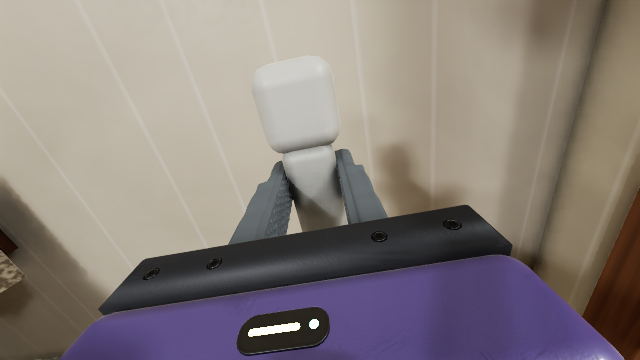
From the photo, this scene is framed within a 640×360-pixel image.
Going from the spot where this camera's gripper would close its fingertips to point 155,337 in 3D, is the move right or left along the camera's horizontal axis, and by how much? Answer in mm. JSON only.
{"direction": "left", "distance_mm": 32}

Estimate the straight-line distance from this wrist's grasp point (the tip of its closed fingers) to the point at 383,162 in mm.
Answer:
308

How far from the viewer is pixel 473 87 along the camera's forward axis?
404 mm

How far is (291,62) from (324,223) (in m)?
0.106

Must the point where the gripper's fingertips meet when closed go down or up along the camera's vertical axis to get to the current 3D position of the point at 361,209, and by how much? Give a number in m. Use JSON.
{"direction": "down", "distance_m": 0.021}

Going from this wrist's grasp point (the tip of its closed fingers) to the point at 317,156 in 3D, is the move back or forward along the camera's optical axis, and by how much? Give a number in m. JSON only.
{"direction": "back", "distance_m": 0.038}

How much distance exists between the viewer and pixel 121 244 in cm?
54.8

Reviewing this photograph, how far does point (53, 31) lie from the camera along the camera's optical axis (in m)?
0.364

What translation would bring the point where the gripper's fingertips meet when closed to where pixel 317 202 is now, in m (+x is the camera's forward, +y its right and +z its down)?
(-0.024, 0.003, 0.024)

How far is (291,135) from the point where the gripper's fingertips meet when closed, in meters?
0.050

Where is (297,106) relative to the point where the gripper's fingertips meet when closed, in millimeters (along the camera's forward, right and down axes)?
(-53, -8, -33)

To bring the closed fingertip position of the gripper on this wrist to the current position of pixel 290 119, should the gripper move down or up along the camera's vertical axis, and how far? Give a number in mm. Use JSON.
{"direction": "up", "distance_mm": 26}

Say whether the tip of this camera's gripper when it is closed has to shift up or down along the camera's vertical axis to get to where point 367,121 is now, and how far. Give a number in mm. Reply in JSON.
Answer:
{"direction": "up", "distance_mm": 98}

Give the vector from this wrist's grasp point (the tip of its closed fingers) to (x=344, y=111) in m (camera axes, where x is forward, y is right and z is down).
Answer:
(0.234, 0.049, -0.114)

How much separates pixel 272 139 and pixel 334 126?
0.039 metres

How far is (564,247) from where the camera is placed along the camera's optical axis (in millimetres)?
494

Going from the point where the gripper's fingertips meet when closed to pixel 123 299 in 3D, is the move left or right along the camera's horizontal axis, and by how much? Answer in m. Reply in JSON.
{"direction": "left", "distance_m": 0.051}

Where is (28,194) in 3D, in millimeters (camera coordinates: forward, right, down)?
(489, -610, 30)

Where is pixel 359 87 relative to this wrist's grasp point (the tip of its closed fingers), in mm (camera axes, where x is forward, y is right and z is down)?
(217, 73, -151)
